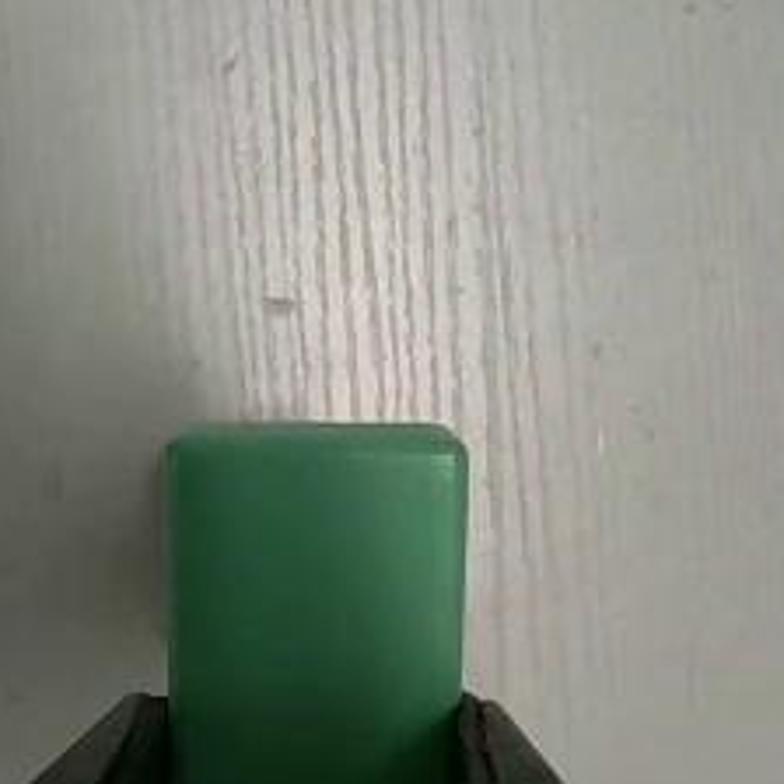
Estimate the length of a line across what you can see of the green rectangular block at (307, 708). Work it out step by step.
Actual span ≈ 2.9 cm
Edges: (173, 708), (456, 708)
Span in pixels = 456 − 173 = 283 px
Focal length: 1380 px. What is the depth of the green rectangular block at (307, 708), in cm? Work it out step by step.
Depth = focal length × actual span / span in pixels = 1380 × 2.9 / 283 = 14.1 cm
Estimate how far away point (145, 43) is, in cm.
24.6
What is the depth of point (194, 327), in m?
0.26
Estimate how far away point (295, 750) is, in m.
0.14
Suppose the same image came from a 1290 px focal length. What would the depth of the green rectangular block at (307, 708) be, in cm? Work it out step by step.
Depth = focal length × actual span / span in pixels = 1290 × 2.9 / 283 = 13.2 cm
